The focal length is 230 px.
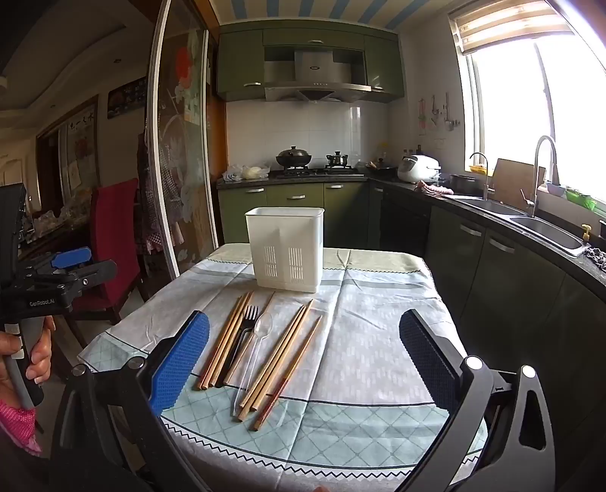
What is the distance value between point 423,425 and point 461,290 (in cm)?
90.6

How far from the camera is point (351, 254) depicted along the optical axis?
62.0 centimetres

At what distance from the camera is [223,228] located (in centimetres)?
191.5

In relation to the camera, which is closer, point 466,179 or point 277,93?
point 466,179

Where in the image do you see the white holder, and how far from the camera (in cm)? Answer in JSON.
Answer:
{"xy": [286, 249], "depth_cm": 43.1}

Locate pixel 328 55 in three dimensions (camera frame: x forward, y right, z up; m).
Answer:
(1.603, 0.259, 1.807)

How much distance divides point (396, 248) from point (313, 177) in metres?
0.87

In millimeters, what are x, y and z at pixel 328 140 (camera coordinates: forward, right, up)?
(2224, 292, 1137)

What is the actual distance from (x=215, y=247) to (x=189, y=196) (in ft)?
2.01

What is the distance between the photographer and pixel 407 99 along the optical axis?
1.72 m

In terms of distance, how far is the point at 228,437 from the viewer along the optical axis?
18.4cm

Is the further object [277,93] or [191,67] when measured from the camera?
[277,93]

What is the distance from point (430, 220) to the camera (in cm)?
108.5

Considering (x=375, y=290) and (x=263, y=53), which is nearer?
(x=375, y=290)

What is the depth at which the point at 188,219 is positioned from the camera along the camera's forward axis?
1228 millimetres

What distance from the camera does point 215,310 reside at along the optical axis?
0.41 metres

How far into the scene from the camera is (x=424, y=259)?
3.876ft

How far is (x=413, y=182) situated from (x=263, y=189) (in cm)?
115.2
